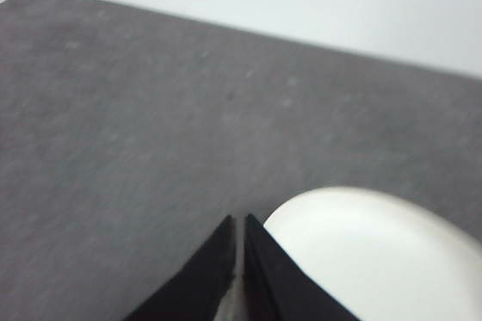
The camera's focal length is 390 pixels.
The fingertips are 5.1 inches off the work surface.
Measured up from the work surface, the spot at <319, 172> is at 0.0 inches.
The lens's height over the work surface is 8.6 inches.
